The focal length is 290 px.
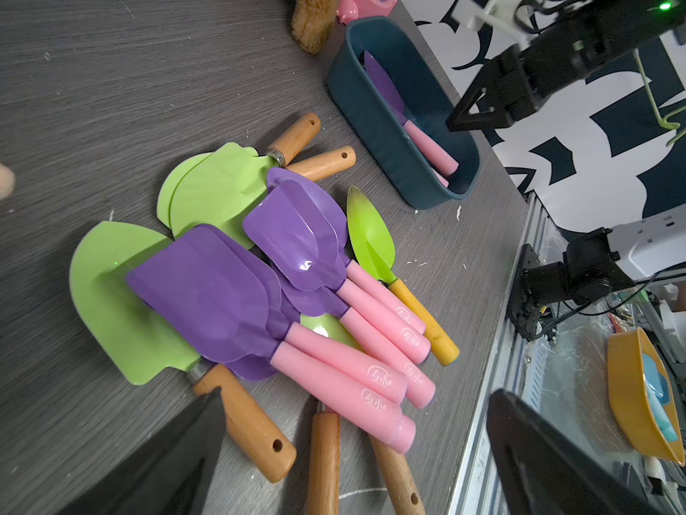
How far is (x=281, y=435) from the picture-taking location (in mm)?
193

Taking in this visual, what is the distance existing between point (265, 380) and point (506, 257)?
476 mm

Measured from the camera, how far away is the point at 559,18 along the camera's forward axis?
0.26 m

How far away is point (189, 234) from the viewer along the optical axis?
0.670 ft

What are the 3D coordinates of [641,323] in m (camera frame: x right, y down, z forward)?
(1.012, 0.210, 0.952)

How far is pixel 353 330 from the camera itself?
0.26m

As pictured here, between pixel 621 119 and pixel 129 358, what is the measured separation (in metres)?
0.84

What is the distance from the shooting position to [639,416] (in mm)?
528

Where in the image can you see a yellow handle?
(437, 336)

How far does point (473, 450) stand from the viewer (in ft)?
1.09

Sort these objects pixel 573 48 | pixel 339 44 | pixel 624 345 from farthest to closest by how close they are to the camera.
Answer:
1. pixel 624 345
2. pixel 339 44
3. pixel 573 48

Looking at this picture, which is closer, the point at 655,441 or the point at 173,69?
the point at 173,69

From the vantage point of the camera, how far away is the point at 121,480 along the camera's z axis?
0.07 m

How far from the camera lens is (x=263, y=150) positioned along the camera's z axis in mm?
285

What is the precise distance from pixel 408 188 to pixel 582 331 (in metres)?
0.56

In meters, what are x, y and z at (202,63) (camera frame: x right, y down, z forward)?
(-0.134, -0.174, 0.272)

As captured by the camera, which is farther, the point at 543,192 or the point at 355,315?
the point at 543,192

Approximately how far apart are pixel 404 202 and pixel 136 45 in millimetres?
316
